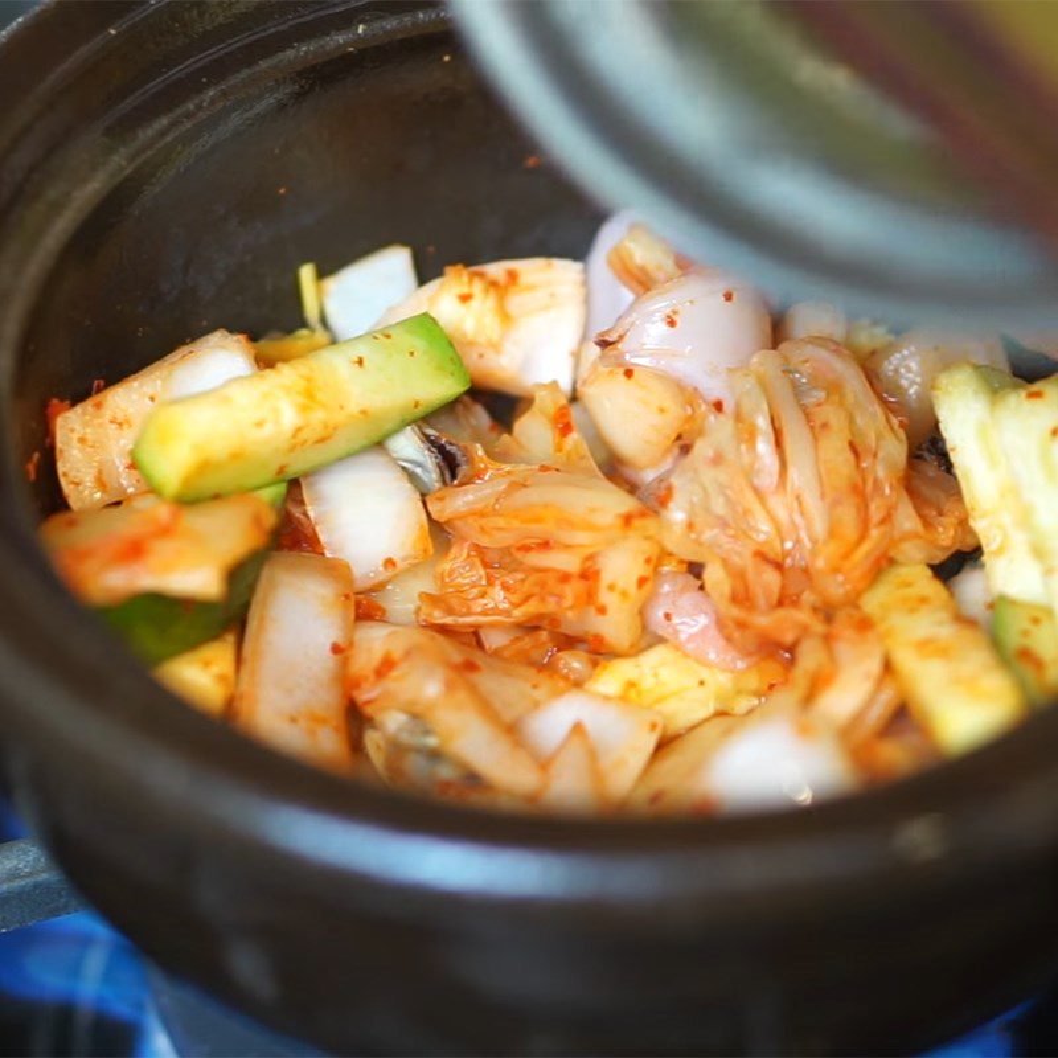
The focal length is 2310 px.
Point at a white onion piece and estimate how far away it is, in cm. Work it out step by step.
Location: (299, 657)
Endpoints: (296, 755), (302, 554)
Apparent span = √((302 - 296)² + (755 - 554)²) = 201 px
Real span ≈ 3.4 cm
Distance from the camera = focal length × real span / apparent span = 2310 × 3.4 / 201 = 39.1 cm
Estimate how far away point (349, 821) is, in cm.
31.4
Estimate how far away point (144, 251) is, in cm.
44.1
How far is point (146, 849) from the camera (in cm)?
32.8
